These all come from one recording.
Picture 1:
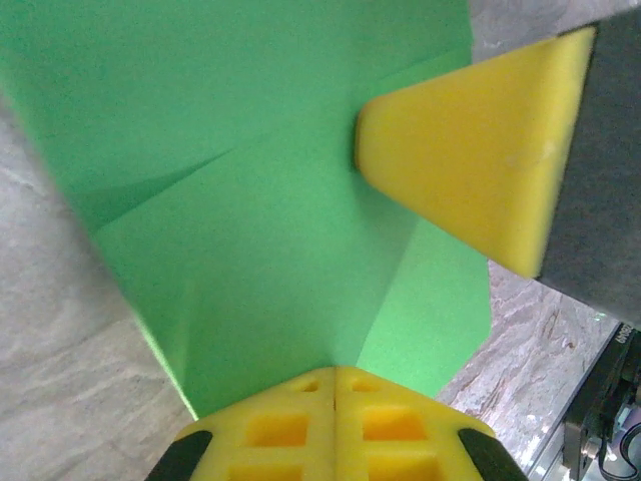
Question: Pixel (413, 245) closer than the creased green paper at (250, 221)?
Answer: no

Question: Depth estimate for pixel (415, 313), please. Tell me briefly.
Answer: It's 10.8 cm away.

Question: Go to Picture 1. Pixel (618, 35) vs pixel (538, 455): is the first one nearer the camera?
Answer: yes

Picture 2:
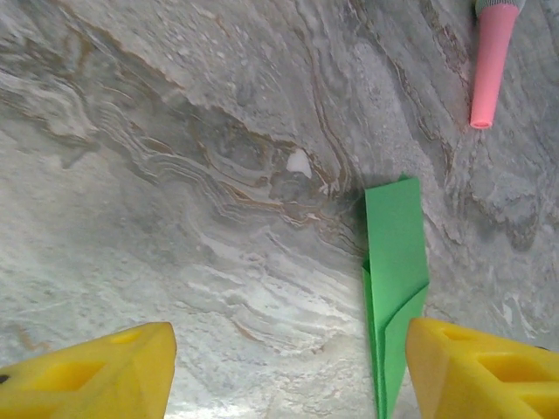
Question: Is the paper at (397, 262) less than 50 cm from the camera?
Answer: yes

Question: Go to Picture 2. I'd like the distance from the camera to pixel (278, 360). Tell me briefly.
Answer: It's roughly 21.4 cm from the lens.

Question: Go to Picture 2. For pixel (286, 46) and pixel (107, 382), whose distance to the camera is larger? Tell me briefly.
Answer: Pixel (286, 46).

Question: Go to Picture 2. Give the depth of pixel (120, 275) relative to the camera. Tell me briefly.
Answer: Roughly 16.2 cm from the viewpoint.

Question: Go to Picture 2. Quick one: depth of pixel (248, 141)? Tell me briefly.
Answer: It's about 20.8 cm away.

